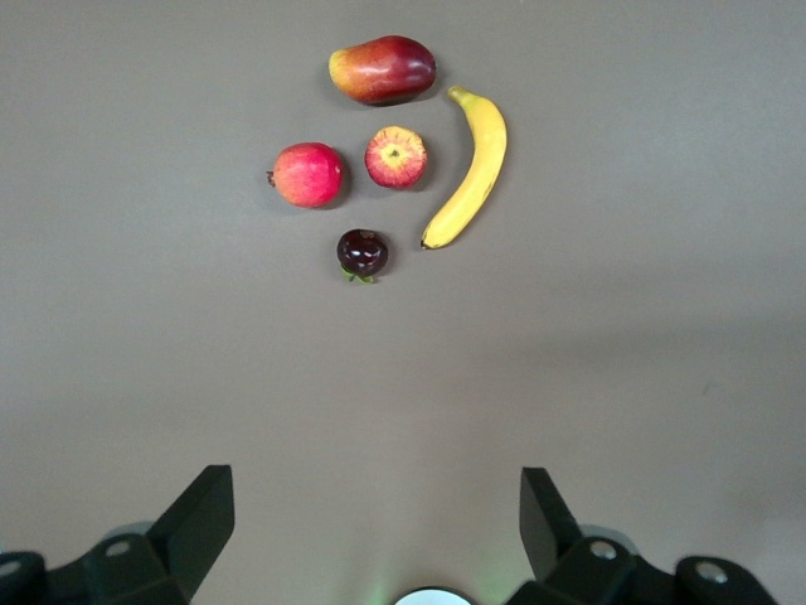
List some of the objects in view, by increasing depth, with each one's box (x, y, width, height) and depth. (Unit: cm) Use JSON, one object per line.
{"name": "red apple", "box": [329, 35, 107, 70], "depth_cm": 53.4}
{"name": "red apple", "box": [364, 126, 63, 63], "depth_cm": 54.2}
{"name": "red apple", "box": [267, 142, 76, 66], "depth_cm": 54.6}
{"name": "yellow banana", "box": [421, 86, 85, 164], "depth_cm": 55.4}

